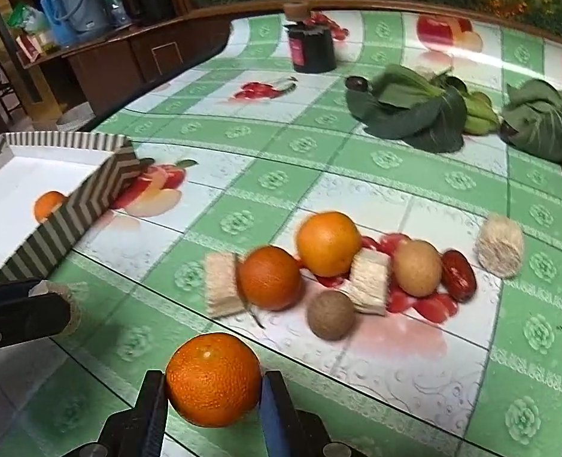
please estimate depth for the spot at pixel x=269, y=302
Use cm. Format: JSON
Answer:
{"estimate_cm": 17.1}
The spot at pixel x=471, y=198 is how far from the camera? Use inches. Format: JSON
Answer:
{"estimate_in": 9.2}
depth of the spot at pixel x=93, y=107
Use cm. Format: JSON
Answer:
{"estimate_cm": 155.3}
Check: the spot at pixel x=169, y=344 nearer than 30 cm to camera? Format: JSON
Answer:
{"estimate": true}
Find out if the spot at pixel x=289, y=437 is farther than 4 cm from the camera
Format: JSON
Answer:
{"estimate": true}
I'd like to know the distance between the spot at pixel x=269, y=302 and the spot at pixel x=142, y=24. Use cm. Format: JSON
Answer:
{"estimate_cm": 148.6}
